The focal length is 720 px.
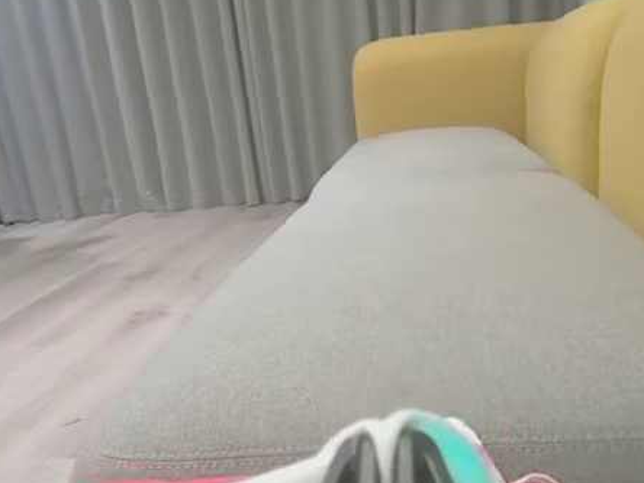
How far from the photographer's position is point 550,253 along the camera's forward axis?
774 mm

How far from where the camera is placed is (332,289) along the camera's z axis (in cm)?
70.7

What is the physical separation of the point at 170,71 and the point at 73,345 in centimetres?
215.9

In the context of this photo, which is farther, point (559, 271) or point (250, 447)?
point (559, 271)

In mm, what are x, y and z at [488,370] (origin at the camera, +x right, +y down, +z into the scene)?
(117, 90, 493)

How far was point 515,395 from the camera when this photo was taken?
1.521ft

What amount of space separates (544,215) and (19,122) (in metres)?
3.44

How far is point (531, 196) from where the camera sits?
1108 millimetres

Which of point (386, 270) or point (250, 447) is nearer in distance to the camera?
point (250, 447)

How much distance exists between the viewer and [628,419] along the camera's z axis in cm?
43.1

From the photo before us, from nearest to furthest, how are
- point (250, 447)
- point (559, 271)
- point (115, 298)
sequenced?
point (250, 447) → point (559, 271) → point (115, 298)

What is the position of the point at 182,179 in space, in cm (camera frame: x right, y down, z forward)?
(-69.7, -29.5, 380.6)

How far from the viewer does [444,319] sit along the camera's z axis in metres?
0.58

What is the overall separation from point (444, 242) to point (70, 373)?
1.09 meters

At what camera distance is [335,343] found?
0.56 metres

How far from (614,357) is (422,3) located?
3.22 meters

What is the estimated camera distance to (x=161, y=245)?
2.96 m

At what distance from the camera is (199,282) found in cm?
231.3

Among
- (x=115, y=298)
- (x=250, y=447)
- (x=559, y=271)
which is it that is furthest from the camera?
(x=115, y=298)

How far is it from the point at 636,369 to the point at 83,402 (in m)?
1.21

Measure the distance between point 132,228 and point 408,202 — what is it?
253.3 cm

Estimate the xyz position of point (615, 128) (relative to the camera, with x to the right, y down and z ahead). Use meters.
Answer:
(0.498, -0.191, 1.240)
